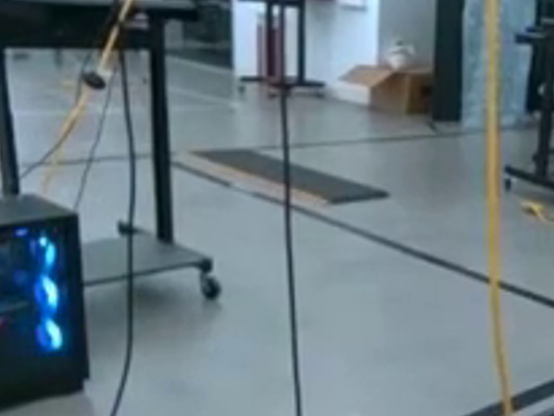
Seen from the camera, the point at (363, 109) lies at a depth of 516.1 cm.
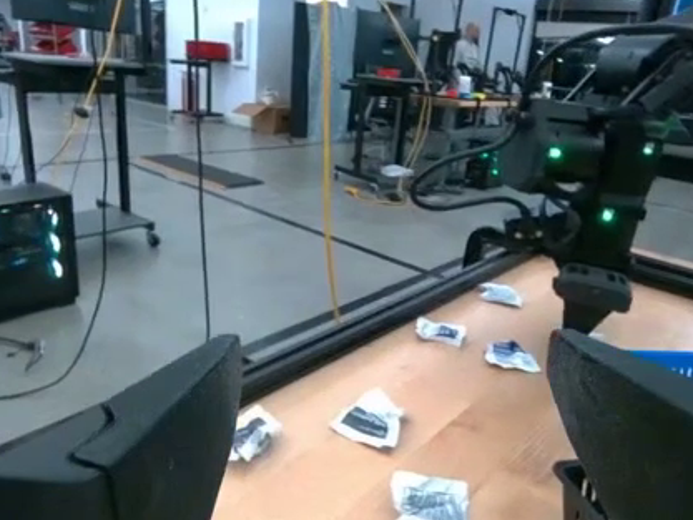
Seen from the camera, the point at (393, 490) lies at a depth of 31.4 cm.
